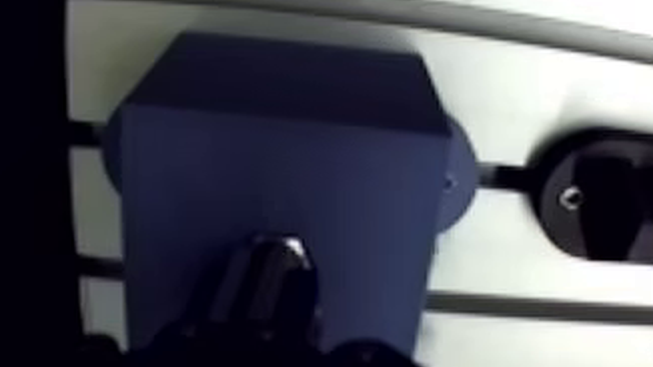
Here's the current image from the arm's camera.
Prompt: How far is the surface at (353, 143) from me, looking through this camera in cm? Reply in plain English.
Response: About 17.0 centimeters from the camera.

Prompt: Give the depth of the surface at (457, 347) relative to the camera. Measure in cm. Reply in plain English.
Response: The depth is 27.7 centimeters.

Prompt: closer to camera: the surface at (351, 111) or the surface at (523, 129)? Reply in plain English.
Response: Looks like the surface at (351, 111).

Prompt: What's the z-distance of the surface at (447, 17) from the camera in cm? Reply in plain English.
Response: Around 23.2 centimeters.

Prompt: Tell me the distance between the surface at (447, 17) and the surface at (353, 143). Measure in cm. Reply in plain English.
Response: I'd say 8.2 centimeters.

Prompt: please estimate depth for the surface at (427, 67)
Measure in cm. Reply in plain English.
Response: Approximately 22.0 centimeters.

Prompt: Would the surface at (553, 181) be more than 60 centimeters from the camera in this shot?
Response: No

Prompt: How far does the surface at (553, 181) sit from the surface at (457, 347) in cm? Reply in plain English.
Response: It comes to 7.6 centimeters.

